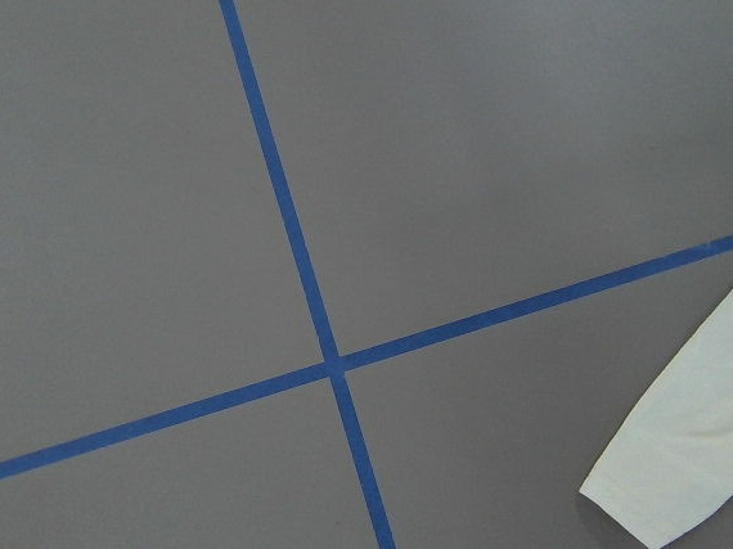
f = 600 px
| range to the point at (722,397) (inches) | 14.9 |
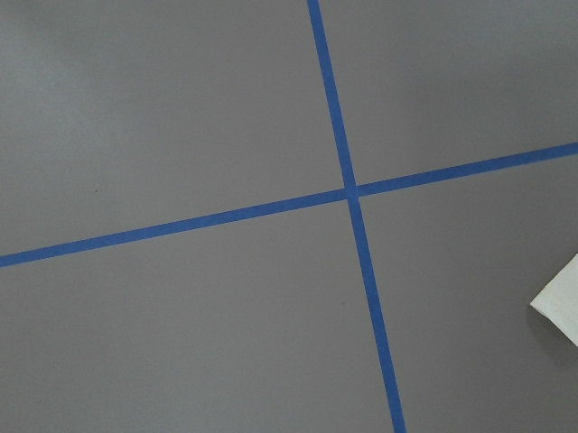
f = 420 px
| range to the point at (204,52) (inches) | 15.0 |
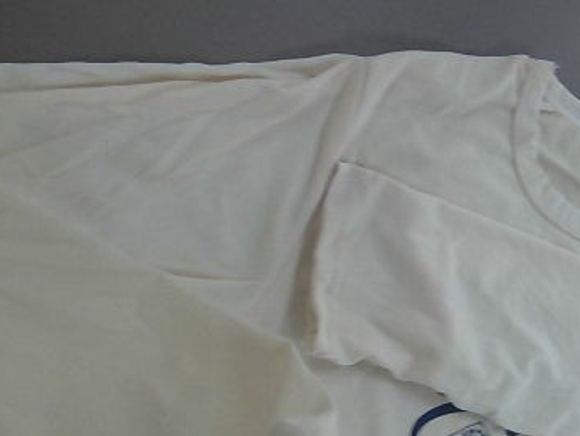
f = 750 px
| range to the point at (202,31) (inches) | 14.0 |
